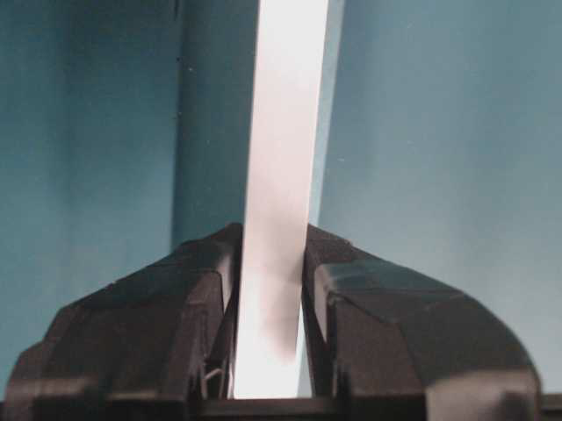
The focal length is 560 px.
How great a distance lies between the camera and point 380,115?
180mm

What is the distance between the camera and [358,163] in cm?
18.3

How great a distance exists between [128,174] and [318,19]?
92 millimetres

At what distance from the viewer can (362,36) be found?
17.4cm

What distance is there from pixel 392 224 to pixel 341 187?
0.022 m

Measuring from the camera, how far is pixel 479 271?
0.194 meters

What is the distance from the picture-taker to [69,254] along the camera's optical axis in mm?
187

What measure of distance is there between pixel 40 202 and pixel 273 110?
102 mm

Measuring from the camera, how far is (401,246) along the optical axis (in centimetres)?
19.0

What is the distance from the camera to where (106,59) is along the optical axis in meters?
0.173

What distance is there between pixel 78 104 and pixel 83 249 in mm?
48

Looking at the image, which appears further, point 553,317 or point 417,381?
point 553,317

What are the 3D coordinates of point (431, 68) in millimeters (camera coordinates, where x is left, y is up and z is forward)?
(-51, 44, 177)

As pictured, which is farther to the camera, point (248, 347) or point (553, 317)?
point (553, 317)

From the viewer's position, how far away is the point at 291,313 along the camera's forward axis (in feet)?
0.416

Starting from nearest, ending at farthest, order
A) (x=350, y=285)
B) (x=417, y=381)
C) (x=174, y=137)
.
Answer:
(x=417, y=381) < (x=350, y=285) < (x=174, y=137)

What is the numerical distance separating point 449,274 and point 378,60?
0.252 feet

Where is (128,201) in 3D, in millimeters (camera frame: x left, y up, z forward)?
(47, 2, 184)

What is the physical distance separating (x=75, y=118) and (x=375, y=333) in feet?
0.459

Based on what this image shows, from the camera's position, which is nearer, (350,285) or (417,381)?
(417,381)

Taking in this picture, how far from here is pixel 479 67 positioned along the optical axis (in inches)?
7.00

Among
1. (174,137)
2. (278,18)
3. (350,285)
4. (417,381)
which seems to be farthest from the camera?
(174,137)

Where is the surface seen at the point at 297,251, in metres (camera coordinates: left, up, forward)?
(-0.006, -0.010, 0.124)
